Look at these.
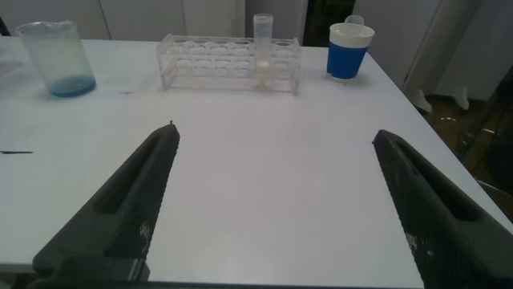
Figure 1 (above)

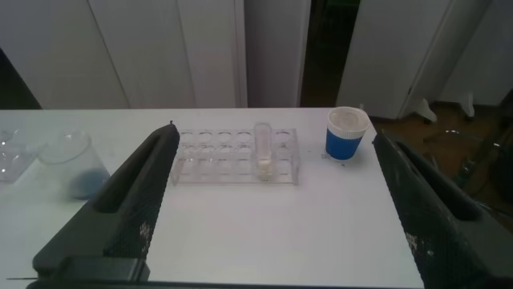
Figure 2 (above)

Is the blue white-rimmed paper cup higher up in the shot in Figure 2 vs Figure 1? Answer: No
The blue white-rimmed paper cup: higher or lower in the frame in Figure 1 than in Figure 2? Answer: Higher
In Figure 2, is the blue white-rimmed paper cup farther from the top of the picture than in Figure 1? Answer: Yes
